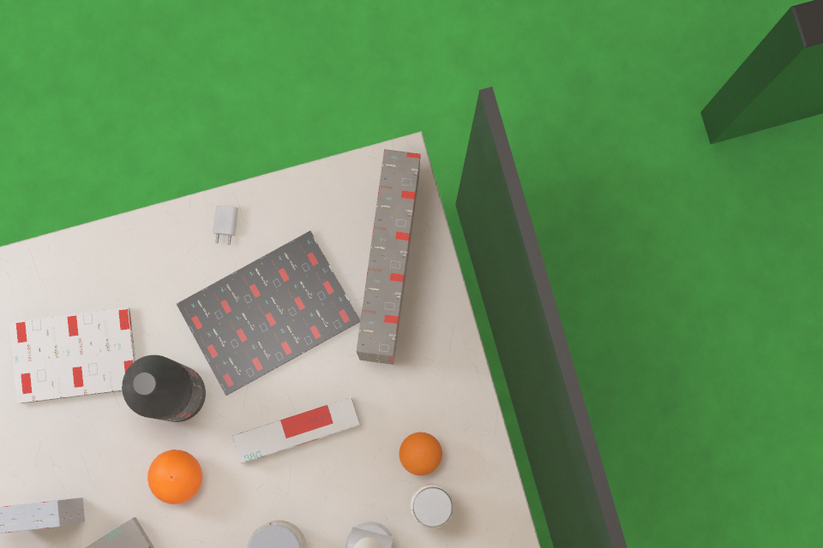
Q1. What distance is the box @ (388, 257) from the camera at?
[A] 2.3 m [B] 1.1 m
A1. [A]

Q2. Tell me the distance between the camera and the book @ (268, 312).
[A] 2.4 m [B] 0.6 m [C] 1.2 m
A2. [A]

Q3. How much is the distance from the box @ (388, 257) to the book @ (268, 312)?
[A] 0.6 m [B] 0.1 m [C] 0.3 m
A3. [C]

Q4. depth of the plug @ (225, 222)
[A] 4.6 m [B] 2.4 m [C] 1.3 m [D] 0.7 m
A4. [B]

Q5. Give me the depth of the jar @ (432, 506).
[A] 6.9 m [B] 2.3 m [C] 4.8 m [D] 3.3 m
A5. [B]

